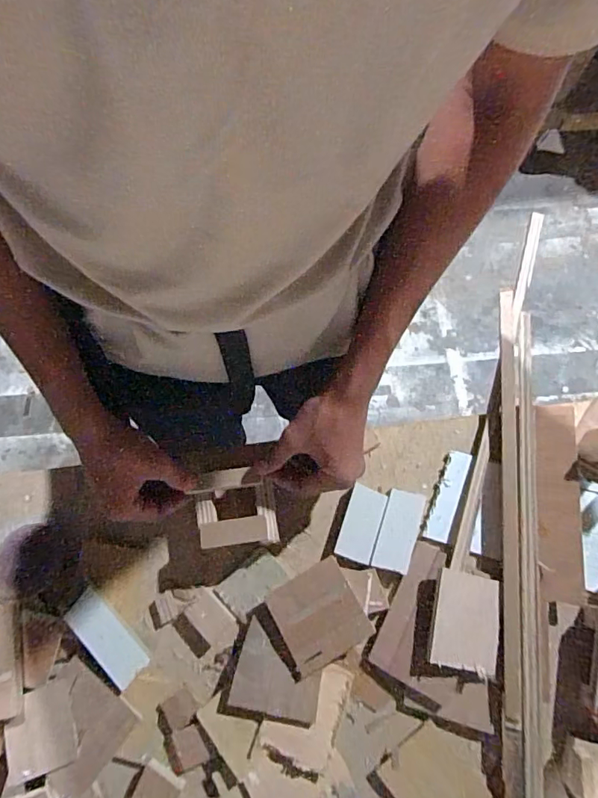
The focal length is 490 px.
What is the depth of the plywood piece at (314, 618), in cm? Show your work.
Edges: (272, 644), (355, 594)
Physical size ≈ 9.6 cm
Apparent size = √((355 - 272)² + (644 - 594)²) = 97 px
Depth = focal length × physical size / apparent size = 490 × 9.6 / 97 = 48.5 cm
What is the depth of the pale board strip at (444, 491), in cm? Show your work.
Edges: (462, 451), (433, 541)
Physical size ≈ 10.3 cm
Apparent size = √((462 - 433)² + (541 - 451)²) = 95 px
Depth = focal length × physical size / apparent size = 490 × 10.3 / 95 = 53.1 cm
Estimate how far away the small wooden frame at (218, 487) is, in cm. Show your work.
Edges: (195, 508), (275, 508)
Physical size ≈ 8.2 cm
Apparent size = 275 - 195 = 80 px
Depth = focal length × physical size / apparent size = 490 × 8.2 / 80 = 50.2 cm
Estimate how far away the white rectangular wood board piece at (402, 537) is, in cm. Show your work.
Edges: (409, 492), (388, 571)
Physical size ≈ 8.7 cm
Apparent size = √((409 - 388)² + (571 - 492)²) = 82 px
Depth = focal length × physical size / apparent size = 490 × 8.7 / 82 = 52.0 cm
